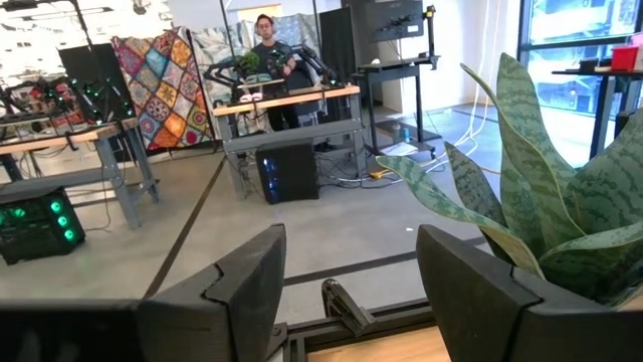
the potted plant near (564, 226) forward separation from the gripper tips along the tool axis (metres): 0.054
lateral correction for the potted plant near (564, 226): right
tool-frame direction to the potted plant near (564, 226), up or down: down
